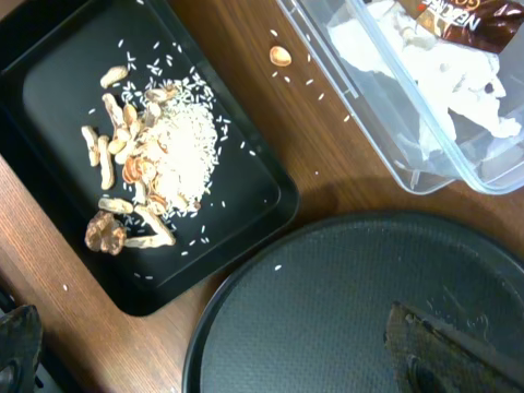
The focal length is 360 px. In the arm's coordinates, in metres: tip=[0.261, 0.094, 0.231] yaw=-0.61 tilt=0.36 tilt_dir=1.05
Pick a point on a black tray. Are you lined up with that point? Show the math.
Black tray: at (27, 71)
Spot straight below the gripper: (224, 208)
Offset right in the image ~ -0.183 m
Offset up in the image ~ 0.124 m
Image right, in the arm's axes = (cos(yaw), sin(yaw)) = (cos(-0.61), sin(-0.61)) = (0.820, -0.573)
Image up, in the arm's axes = (-sin(yaw), cos(yaw)) = (0.573, 0.820)
Move = offset right * image right + offset up * image up = -0.183 * (0.820, -0.573) + 0.124 * (0.573, 0.820) = (-0.079, 0.207) m
New position = tip + move = (0.261, 0.094) + (-0.079, 0.207) = (0.182, 0.301) m
Length of the move = sqrt((-0.079)**2 + 0.207**2) = 0.222 m
Lined up (within 0.02 m)? 0.222 >= 0.02, so no
